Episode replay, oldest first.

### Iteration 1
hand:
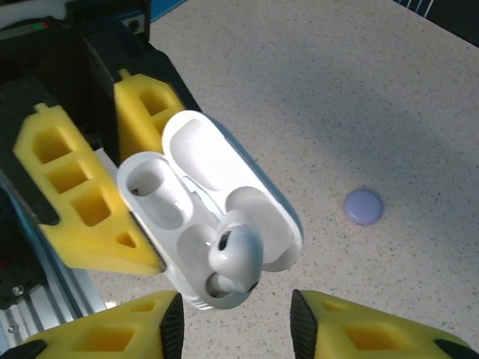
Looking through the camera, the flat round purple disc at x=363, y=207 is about 433 mm away.
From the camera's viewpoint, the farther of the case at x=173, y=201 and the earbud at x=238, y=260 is the case.
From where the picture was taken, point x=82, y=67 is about 131 mm away.
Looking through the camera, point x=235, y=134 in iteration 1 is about 529 mm away.
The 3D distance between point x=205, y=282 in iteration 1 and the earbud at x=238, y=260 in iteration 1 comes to 22 mm.

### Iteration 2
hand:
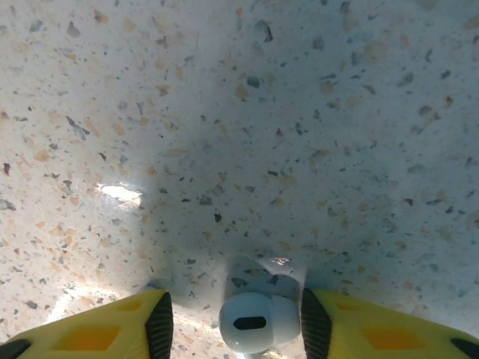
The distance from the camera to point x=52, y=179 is 87 mm.

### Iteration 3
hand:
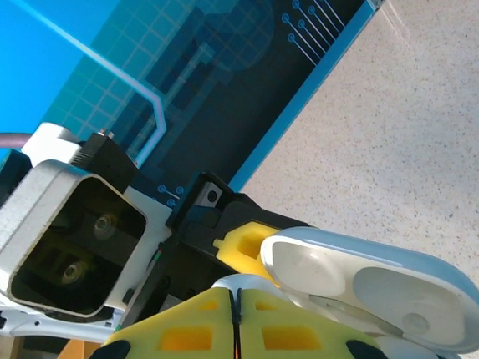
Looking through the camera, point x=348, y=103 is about 635 mm away.

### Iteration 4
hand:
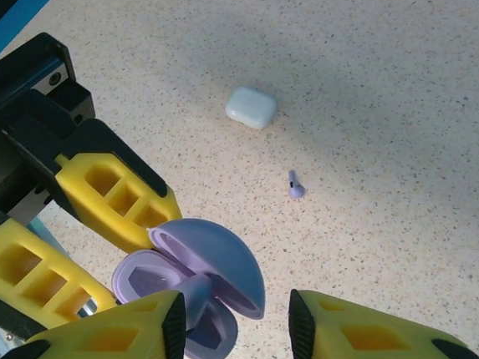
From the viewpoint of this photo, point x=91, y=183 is 115 mm away.
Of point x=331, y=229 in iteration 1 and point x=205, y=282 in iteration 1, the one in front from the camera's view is point x=205, y=282 in iteration 1.
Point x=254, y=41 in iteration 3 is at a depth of 710 mm.
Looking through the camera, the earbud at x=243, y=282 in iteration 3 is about 92 mm away.
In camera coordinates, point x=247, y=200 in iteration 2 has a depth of 83 mm.
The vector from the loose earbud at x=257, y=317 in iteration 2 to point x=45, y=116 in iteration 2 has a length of 75 mm.
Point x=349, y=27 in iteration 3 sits 775 mm from the camera.
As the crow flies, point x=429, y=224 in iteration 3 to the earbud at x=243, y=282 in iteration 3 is 408 mm.
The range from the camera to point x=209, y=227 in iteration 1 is 107 mm.
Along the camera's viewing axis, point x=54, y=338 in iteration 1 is 62 mm out.
